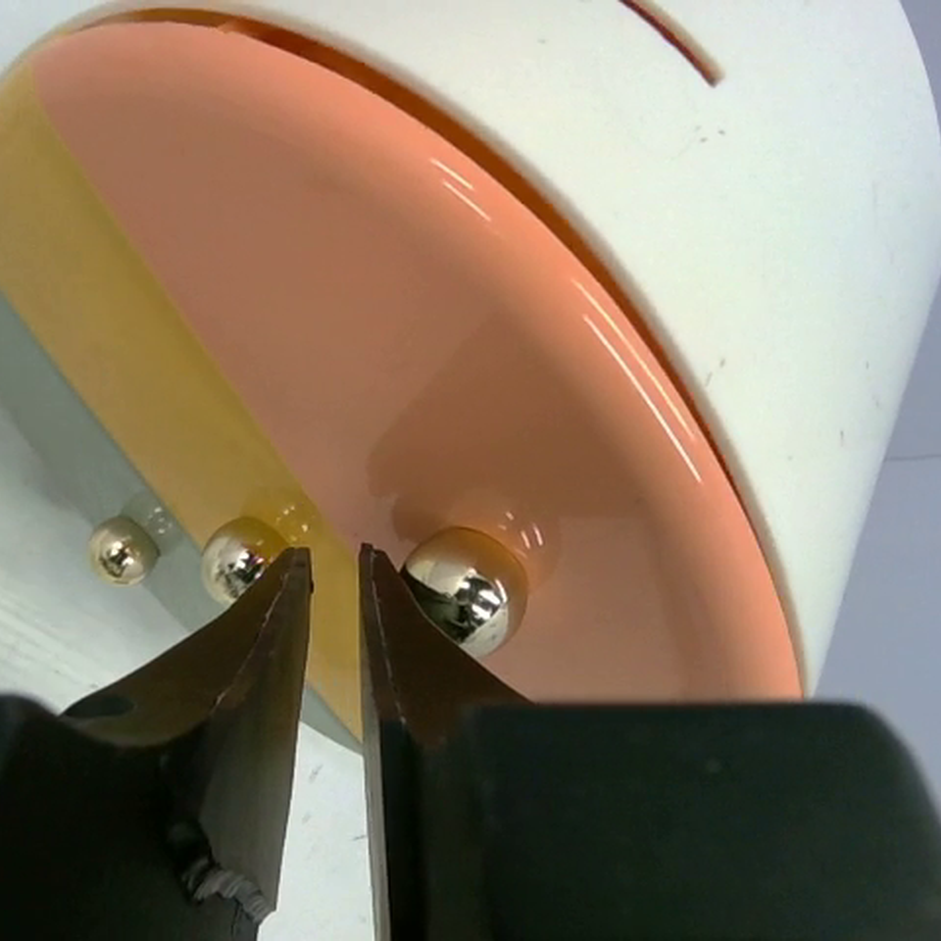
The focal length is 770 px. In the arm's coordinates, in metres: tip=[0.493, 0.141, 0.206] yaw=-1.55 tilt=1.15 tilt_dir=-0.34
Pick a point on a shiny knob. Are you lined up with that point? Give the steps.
Shiny knob: at (467, 579)
Going straight down, the gripper lands at: (233, 570)
Error right in the picture ~ 0.007 m
Error up in the picture ~ -0.002 m
Picture right, in the arm's axes = (cos(yaw), sin(yaw)) = (cos(-1.55), sin(-1.55)) = (0.021, -1.000)
Picture up, in the arm's axes = (-sin(yaw), cos(yaw)) = (1.000, 0.021)
Move = error right * picture right + error up * picture up = 0.007 * (0.021, -1.000) + (-0.002) * (1.000, 0.021) = (-0.002, -0.007) m
Goal = tip + move = (0.493, 0.141) + (-0.002, -0.007) = (0.491, 0.134) m
Distance to move = sqrt((-0.002)**2 + (-0.007)**2) = 0.007 m
Lined up (within 0.02 m)? 0.007 < 0.02, so yes
